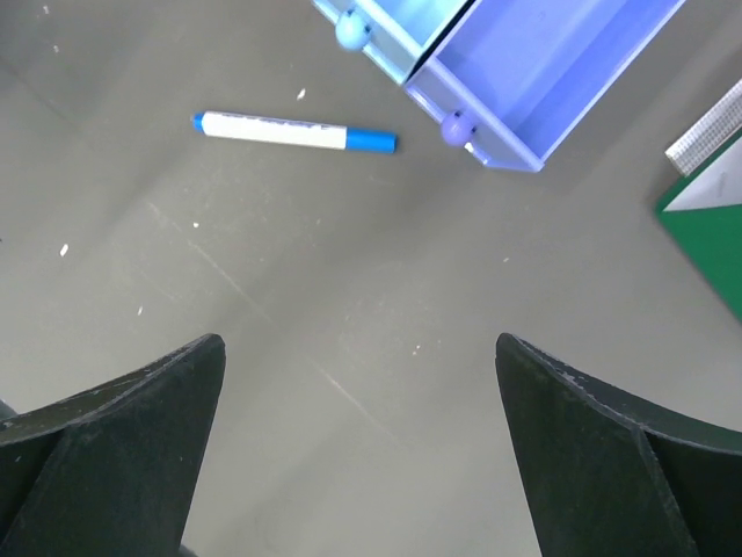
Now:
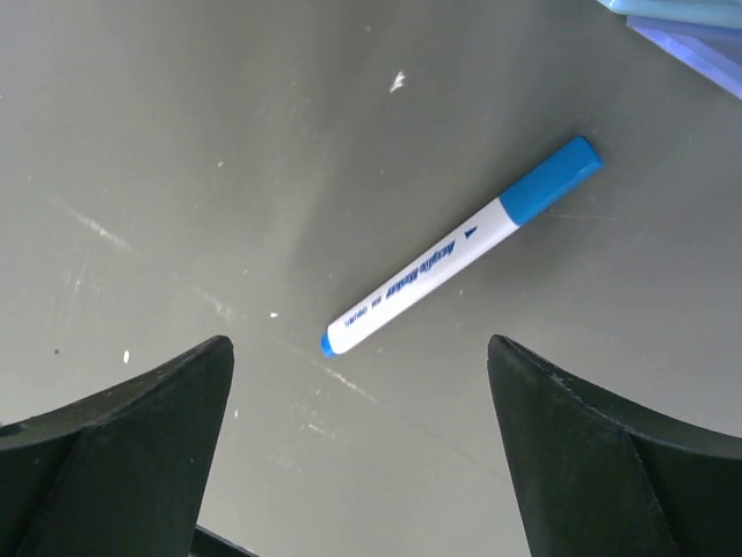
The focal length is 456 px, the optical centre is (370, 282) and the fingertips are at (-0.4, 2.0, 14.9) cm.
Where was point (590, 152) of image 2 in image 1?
[393, 141]
